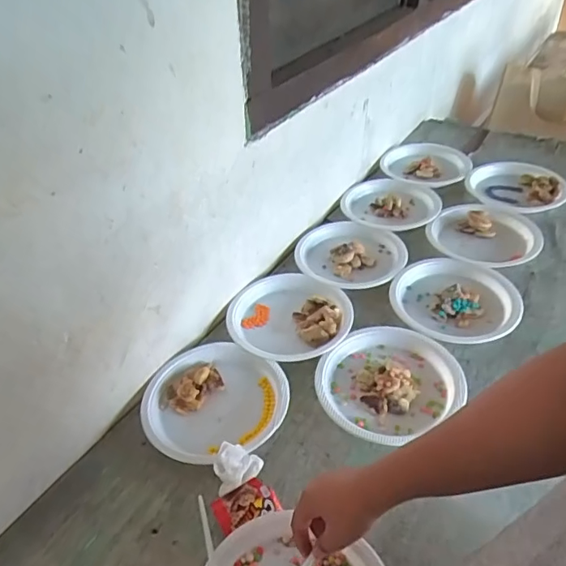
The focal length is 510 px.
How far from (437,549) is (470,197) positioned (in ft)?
2.441

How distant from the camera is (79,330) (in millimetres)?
603

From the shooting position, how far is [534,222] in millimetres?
1021

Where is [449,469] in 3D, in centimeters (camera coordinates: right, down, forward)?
(14.0, 15.6, 42.6)

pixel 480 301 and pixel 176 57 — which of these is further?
pixel 480 301

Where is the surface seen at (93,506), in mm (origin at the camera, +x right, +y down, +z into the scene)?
(-235, 278, 629)

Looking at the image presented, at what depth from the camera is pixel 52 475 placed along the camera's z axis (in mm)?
650

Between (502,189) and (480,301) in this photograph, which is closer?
(480,301)

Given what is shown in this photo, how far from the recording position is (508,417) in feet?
1.308

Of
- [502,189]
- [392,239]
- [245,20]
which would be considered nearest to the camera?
[245,20]

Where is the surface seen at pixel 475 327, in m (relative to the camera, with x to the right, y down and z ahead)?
(0.313, 0.072, 0.823)

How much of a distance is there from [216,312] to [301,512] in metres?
0.401

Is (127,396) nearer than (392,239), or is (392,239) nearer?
(127,396)

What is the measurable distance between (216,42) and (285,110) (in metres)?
0.213

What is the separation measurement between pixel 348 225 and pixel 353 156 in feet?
0.714

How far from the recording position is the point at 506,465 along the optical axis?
16.07 inches

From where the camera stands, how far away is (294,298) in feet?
2.959

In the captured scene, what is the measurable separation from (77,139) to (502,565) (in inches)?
20.02

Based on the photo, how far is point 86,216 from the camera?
1.829ft

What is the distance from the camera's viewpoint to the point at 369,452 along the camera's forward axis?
2.169ft

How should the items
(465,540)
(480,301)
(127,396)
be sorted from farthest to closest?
(480,301)
(127,396)
(465,540)

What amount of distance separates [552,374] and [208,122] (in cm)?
50.0

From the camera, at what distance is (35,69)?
457 mm
